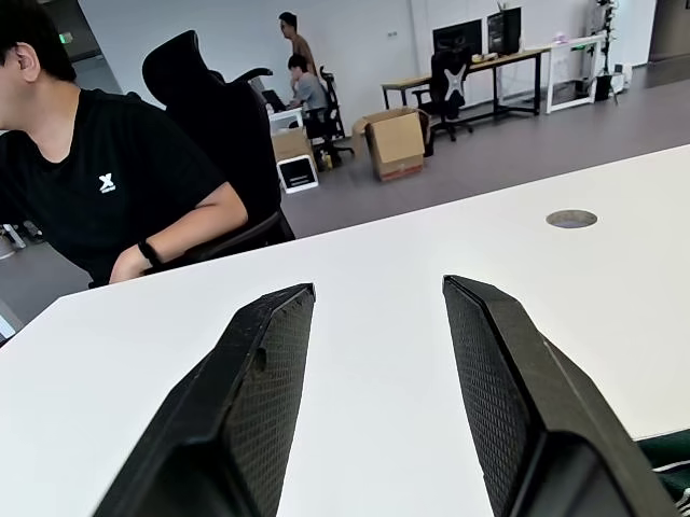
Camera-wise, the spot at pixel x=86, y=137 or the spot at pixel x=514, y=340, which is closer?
The spot at pixel x=514, y=340.
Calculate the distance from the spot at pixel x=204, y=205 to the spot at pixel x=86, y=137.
About 27.8 cm.
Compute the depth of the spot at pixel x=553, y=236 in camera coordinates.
About 41.3 cm.
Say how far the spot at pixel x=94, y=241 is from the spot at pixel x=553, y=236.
About 97.1 cm.
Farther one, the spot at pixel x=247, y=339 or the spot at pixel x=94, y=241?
The spot at pixel x=94, y=241.
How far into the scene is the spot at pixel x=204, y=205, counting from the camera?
About 79.5 cm.
